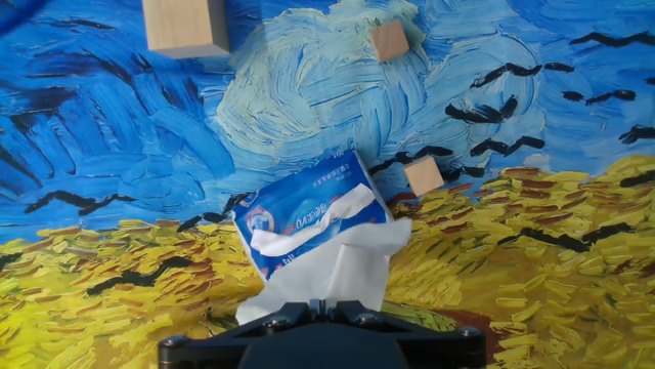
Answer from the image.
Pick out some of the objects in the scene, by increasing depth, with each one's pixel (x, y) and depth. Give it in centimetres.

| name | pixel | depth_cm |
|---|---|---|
| wooden block | [176, 29] | 41.4 |
| white tissue | [353, 202] | 41.7 |
| wooden block | [389, 41] | 43.7 |
| blue tissue pack | [295, 202] | 44.1 |
| wooden block | [423, 175] | 44.9 |

